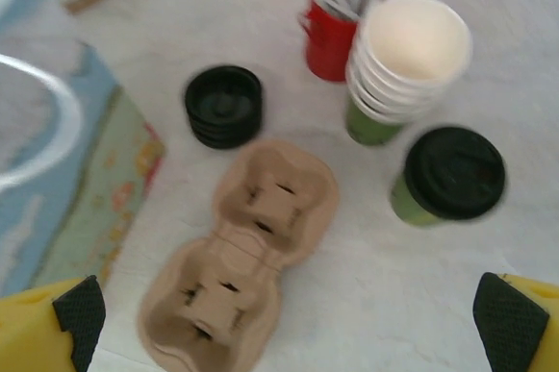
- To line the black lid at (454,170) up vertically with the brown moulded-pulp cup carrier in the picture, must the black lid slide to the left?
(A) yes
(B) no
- A
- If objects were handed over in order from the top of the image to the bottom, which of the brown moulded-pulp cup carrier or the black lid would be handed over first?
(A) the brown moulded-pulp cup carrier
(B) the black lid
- B
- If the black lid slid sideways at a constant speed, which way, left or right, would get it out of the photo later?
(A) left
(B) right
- A
